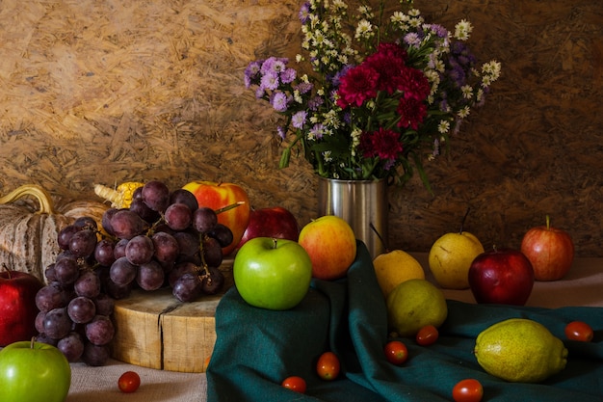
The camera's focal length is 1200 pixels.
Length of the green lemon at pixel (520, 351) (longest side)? 0.1m.
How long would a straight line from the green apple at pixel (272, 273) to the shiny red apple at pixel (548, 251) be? 0.5m.
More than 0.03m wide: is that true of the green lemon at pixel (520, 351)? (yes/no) Yes.
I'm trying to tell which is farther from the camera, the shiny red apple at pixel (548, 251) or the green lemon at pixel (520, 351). The shiny red apple.
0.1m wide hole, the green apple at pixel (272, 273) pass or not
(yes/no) Yes.
